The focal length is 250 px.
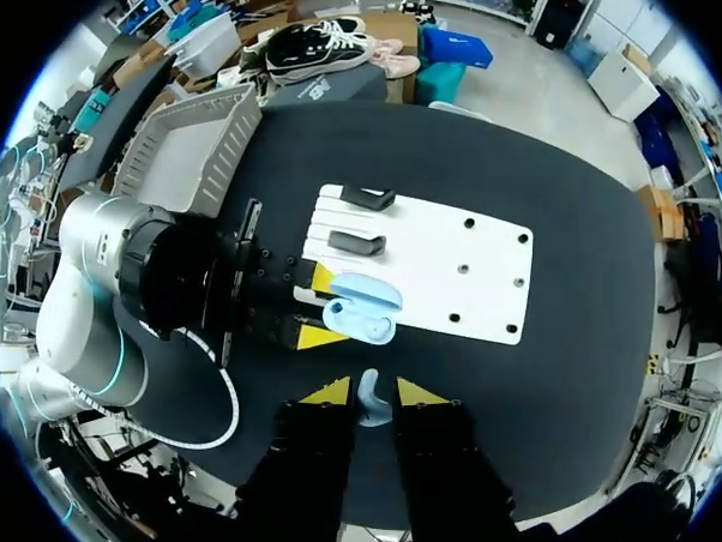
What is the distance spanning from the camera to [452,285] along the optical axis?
11.51 inches

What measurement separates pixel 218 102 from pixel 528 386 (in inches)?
27.76

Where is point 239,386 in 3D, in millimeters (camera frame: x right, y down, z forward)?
(-181, 166, 312)

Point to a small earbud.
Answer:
(369, 413)

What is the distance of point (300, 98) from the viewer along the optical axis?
1.732 ft

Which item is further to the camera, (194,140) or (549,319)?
(194,140)

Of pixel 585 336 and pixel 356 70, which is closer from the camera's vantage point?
pixel 585 336

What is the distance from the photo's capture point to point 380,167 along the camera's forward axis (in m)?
0.336

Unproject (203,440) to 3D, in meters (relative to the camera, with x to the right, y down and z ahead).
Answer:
(-0.283, 0.290, 0.304)

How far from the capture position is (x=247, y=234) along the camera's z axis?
0.590ft

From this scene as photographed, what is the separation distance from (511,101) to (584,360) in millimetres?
1665

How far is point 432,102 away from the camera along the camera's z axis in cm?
96.3

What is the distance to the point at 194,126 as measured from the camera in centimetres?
41.1

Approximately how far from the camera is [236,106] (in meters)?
0.296

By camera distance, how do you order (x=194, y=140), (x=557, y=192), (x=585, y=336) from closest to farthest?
1. (x=585, y=336)
2. (x=557, y=192)
3. (x=194, y=140)

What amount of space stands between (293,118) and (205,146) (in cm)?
19.3

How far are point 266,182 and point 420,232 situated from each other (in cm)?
24.0

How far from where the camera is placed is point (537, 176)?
30.8 centimetres
